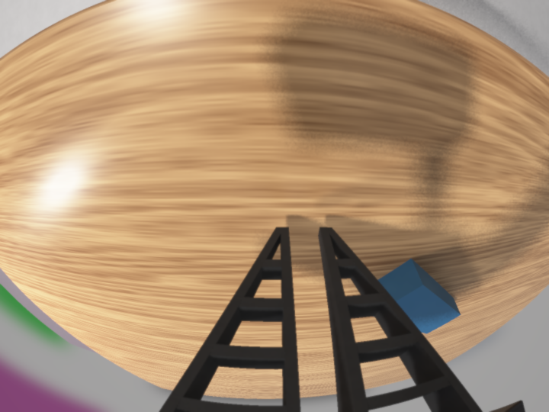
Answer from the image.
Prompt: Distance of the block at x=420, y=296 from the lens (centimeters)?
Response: 12.2

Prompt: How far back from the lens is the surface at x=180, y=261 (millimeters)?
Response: 124

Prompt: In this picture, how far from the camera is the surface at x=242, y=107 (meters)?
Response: 0.074

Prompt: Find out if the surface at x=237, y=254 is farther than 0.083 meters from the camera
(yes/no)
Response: yes

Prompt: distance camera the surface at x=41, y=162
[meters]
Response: 0.080

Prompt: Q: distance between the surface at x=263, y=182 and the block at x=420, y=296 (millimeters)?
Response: 116

